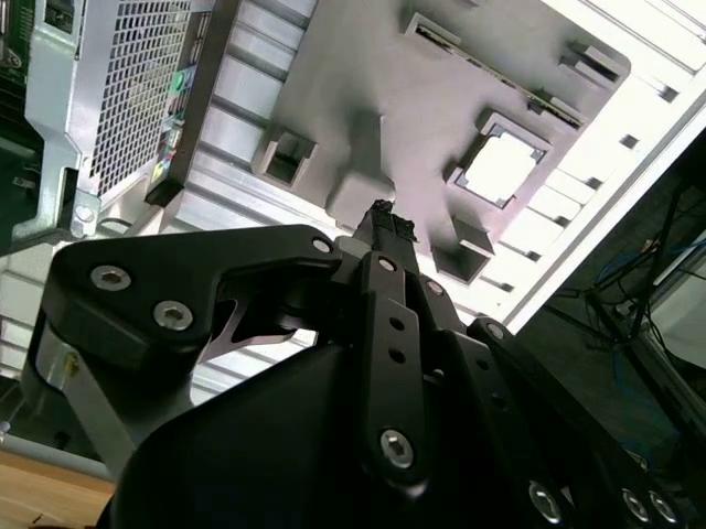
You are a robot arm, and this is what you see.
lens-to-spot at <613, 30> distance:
301 millimetres
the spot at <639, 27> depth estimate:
300 millimetres
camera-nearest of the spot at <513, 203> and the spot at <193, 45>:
the spot at <193, 45>
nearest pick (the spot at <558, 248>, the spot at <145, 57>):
the spot at <145, 57>
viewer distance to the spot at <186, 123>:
328 millimetres
